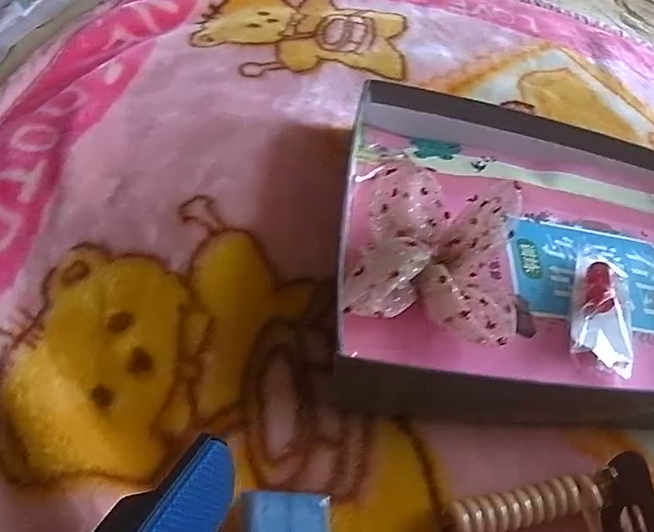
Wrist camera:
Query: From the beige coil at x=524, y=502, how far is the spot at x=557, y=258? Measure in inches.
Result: ~6.4 inches
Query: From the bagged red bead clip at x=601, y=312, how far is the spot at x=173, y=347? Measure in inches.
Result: ~8.5 inches
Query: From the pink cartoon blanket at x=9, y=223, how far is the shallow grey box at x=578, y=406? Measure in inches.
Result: ~12.6 inches
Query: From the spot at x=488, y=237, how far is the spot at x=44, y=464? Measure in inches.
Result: ~9.1 inches
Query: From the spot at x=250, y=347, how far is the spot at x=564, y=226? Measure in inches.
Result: ~8.7 inches
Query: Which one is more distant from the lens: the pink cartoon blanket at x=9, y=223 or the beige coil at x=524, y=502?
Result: the pink cartoon blanket
